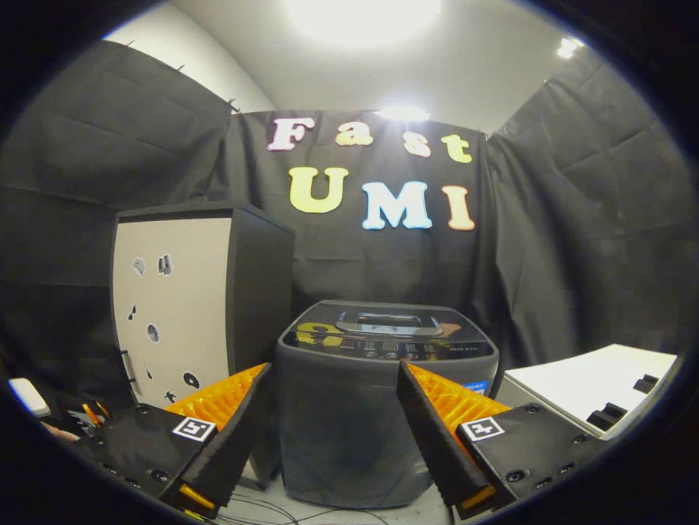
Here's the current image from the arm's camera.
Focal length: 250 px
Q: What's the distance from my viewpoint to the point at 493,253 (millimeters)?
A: Roughly 794 mm from the viewpoint.
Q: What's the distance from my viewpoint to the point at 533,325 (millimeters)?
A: Roughly 661 mm from the viewpoint.
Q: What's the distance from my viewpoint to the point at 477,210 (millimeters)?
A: Roughly 862 mm from the viewpoint.
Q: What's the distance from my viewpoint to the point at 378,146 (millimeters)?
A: Roughly 952 mm from the viewpoint.
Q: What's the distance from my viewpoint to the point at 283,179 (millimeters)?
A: Roughly 904 mm from the viewpoint.
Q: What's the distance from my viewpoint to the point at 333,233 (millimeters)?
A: Roughly 851 mm from the viewpoint.
